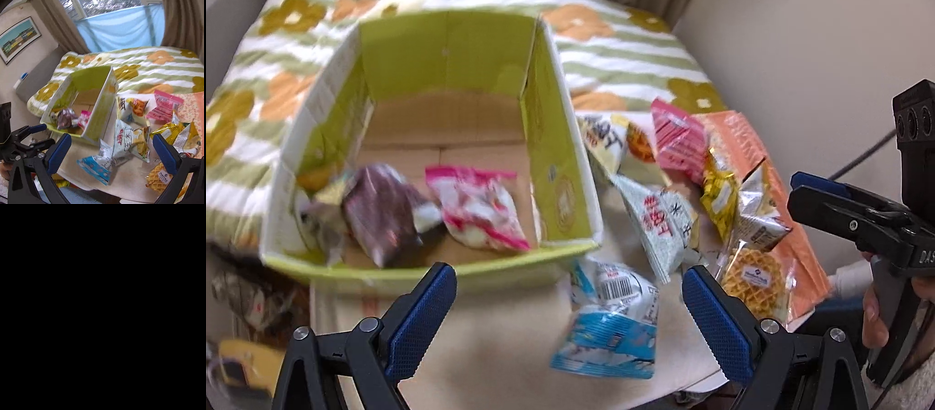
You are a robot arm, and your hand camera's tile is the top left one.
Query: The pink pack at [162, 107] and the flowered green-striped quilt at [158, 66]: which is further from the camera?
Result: flowered green-striped quilt
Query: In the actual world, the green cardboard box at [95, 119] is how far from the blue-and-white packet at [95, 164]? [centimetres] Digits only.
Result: 13.0
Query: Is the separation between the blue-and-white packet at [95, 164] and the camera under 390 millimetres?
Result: yes
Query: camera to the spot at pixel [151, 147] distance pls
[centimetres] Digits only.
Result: 22.6
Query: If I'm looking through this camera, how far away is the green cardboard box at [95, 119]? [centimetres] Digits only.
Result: 27.3
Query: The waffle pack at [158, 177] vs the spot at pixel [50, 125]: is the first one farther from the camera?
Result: no
